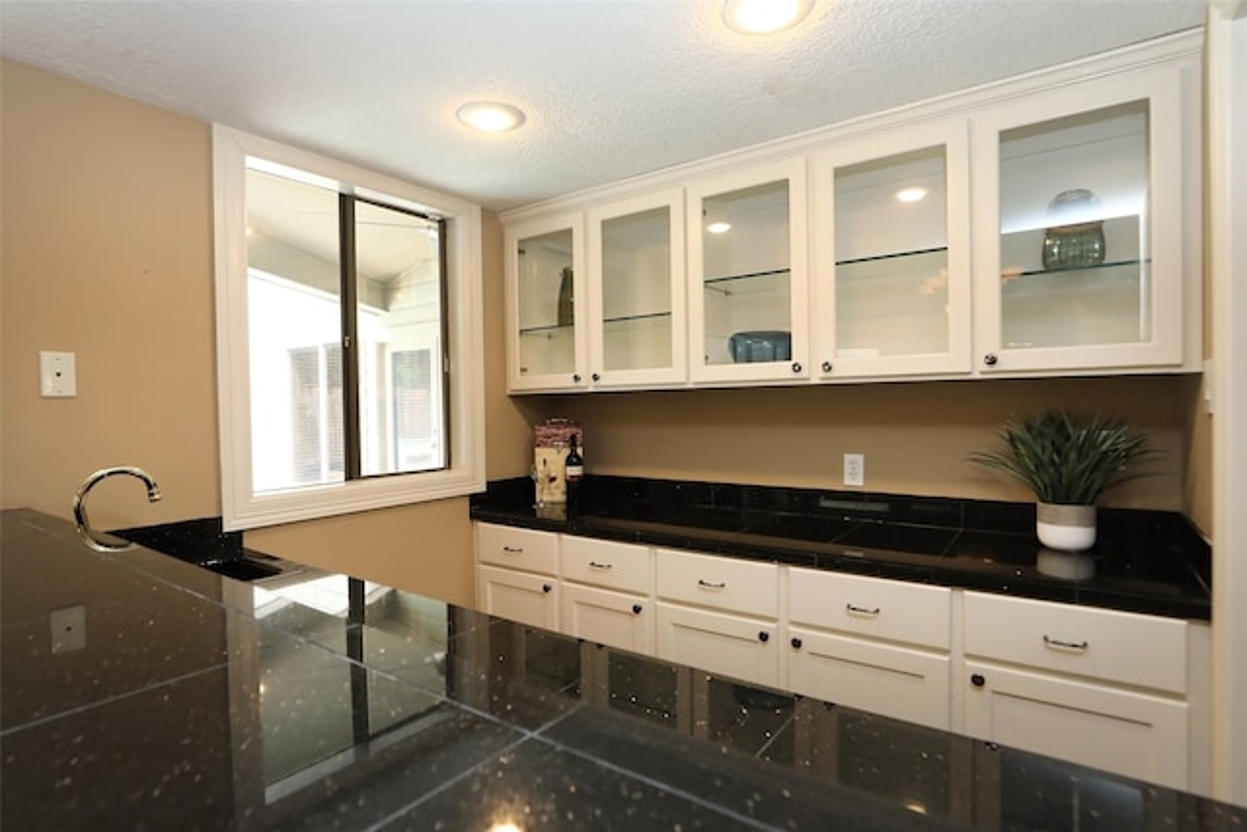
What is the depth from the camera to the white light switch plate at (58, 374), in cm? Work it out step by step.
Edges: (57, 350), (57, 398)
True span across the line of sight: about 12.0 cm
Span in the image = 398 - 350 = 48 px
Focal length: about 620 px
Depth = focal length * true span / span in the image = 620 * 12.0 / 48 = 155.0 cm
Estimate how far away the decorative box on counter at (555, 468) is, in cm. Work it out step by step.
Edges: (557, 418), (555, 506)
True span across the line of sight: about 38.4 cm
Span in the image = sqrt((557 - 555)^2 + (506 - 418)^2) = 88 px
Depth = focal length * true span / span in the image = 620 * 38.4 / 88 = 270.5 cm
